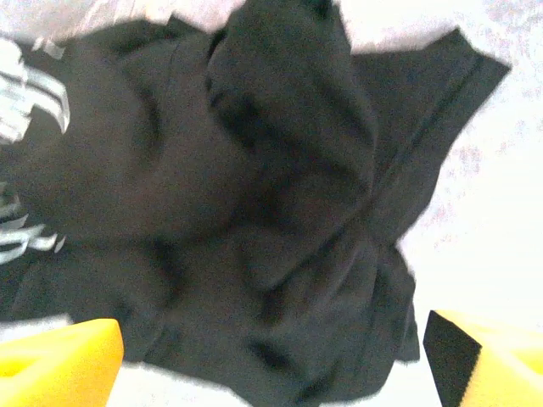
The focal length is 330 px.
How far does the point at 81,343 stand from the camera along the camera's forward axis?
2.97 inches

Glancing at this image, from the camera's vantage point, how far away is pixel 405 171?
21.7cm

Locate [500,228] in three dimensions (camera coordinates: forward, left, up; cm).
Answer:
(23.5, -16.5, -1.7)

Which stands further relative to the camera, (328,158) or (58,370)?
(328,158)

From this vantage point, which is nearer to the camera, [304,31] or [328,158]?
[304,31]

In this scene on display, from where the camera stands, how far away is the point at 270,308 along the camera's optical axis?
0.16 metres

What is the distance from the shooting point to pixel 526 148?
0.23 m

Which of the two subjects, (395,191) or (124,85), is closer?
(124,85)

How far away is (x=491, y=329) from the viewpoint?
78 millimetres

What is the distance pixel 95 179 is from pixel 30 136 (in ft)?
0.16

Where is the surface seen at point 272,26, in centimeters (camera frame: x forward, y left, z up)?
(13.3, -0.2, 7.1)

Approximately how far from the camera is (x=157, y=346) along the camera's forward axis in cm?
22.0

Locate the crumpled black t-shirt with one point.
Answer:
[254, 212]

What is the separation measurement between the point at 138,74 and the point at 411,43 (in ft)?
0.62

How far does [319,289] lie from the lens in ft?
0.51

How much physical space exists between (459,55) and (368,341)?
0.20 m

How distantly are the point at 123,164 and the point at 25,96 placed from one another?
7.0 cm

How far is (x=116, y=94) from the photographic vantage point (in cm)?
16.8
